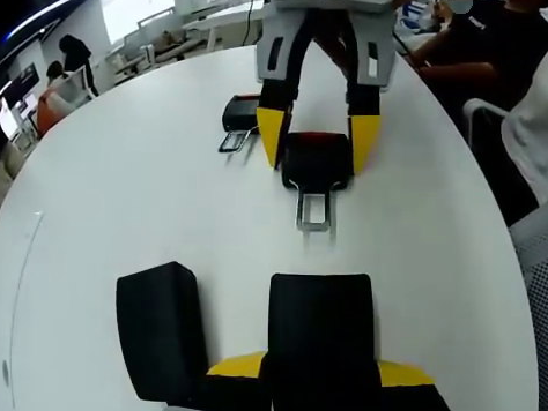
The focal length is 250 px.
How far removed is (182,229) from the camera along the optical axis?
0.578ft

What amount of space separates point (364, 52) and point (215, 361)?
0.22 m

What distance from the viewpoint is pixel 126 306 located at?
4.48 inches

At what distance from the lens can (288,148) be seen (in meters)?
0.18

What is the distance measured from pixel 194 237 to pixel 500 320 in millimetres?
225

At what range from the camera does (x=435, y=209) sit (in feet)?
0.51

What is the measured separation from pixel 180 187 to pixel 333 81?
0.785ft

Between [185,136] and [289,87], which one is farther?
[185,136]

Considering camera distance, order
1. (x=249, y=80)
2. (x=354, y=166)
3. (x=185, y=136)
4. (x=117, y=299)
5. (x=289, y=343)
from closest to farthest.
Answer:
(x=289, y=343) < (x=117, y=299) < (x=354, y=166) < (x=185, y=136) < (x=249, y=80)

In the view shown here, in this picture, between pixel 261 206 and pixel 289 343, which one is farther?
pixel 261 206

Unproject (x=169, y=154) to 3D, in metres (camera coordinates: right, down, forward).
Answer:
(-0.111, -0.057, 0.239)

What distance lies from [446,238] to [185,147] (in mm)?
251

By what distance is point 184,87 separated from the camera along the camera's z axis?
358 mm

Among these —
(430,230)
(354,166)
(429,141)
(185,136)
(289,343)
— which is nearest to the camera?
(289,343)

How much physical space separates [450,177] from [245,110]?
19.8 centimetres

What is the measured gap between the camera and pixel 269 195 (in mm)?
183

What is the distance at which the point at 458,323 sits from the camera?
104 mm

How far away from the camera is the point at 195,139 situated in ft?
0.81

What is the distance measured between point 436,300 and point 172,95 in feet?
1.39

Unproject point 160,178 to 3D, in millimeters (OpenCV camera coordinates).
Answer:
(-110, -29, 217)

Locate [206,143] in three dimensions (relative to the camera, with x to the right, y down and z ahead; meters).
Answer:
(-0.070, -0.063, 0.237)

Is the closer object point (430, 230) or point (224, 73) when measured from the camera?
point (430, 230)

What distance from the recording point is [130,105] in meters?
0.37
